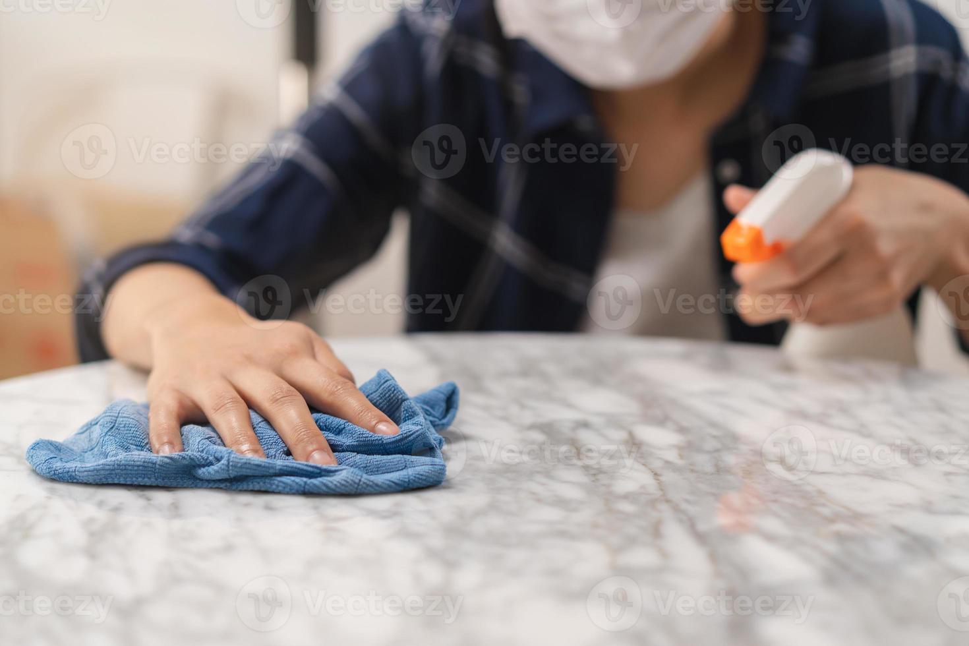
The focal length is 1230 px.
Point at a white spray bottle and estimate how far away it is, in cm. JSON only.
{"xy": [792, 225], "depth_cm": 104.2}
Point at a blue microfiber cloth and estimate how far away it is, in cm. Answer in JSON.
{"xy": [277, 472], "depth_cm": 76.0}
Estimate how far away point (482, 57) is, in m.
1.431
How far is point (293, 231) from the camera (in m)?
1.331
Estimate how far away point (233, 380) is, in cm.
85.2
